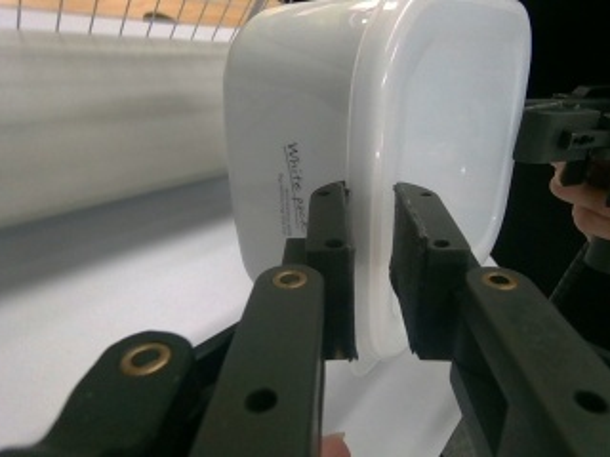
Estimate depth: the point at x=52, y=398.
Roughly 23.4cm from the viewpoint.
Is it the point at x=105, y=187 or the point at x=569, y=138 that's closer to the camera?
Closer: the point at x=569, y=138
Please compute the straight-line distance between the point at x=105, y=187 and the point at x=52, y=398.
That's roughly 13.8cm.
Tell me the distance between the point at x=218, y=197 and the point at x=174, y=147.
roughly 5.3cm
